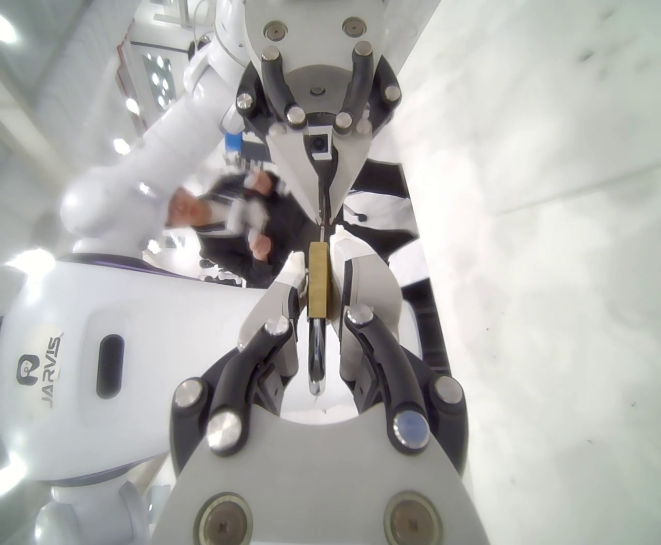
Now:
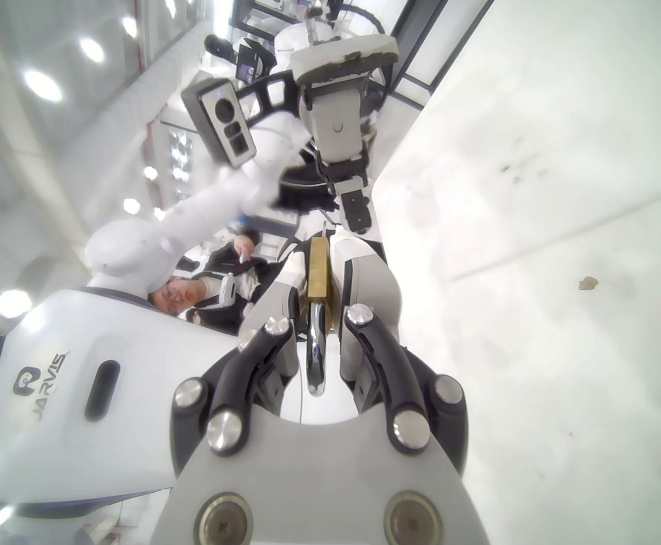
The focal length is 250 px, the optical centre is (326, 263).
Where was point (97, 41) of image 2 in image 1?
out of view
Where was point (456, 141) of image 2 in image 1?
[509, 16]
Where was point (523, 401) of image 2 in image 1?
[578, 365]
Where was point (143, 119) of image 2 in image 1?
[112, 43]
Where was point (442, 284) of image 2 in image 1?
[482, 221]
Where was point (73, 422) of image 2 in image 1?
[87, 401]
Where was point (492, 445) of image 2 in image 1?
[532, 403]
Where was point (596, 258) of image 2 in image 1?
out of view
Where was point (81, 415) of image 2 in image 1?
[93, 393]
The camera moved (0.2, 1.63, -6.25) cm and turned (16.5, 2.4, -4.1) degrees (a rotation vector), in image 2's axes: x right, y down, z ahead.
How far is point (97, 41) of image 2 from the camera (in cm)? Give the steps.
Same point in image 1: out of view, so can't triangulate
Depth ≈ 306.6 cm
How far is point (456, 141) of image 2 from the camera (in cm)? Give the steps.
Same point in image 1: (509, 16)
Lens distortion: too large to triangulate
Depth ≈ 36.6 cm
